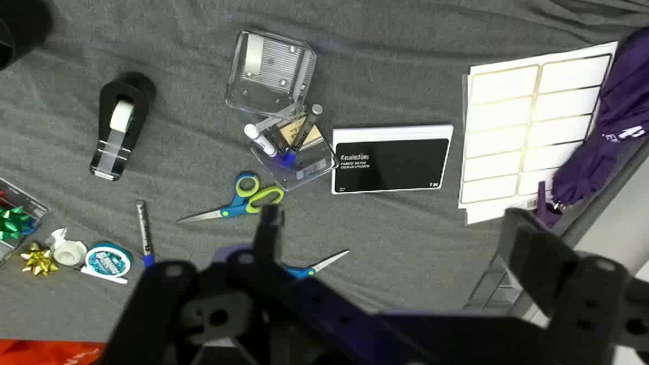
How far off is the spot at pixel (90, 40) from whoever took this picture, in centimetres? About 54.9 centimetres.
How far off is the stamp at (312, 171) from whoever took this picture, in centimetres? About 69.3 centimetres.
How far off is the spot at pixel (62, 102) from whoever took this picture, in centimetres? About 59.7 centimetres.
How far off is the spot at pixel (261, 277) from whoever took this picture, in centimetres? About 10.6 centimetres.
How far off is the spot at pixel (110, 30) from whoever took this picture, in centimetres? About 54.4 centimetres.
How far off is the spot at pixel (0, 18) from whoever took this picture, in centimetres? About 46.5 centimetres.
